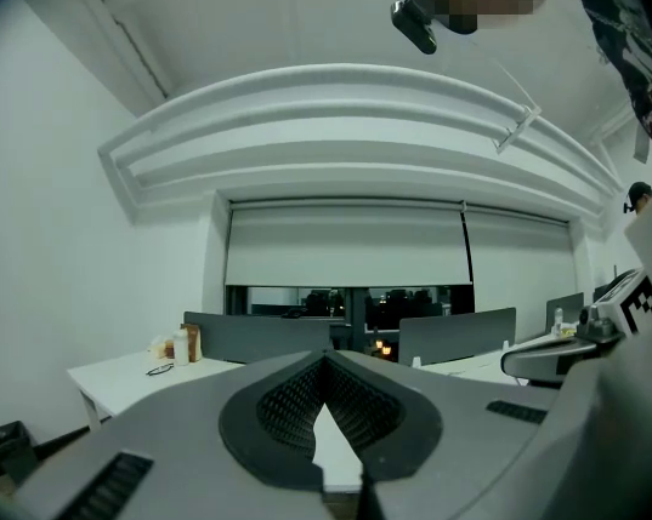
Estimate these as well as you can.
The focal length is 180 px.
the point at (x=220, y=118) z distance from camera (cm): 77
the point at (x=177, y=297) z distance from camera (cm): 96
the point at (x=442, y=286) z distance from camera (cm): 114
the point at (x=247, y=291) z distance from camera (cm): 135
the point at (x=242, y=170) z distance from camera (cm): 111
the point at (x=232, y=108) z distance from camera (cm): 116
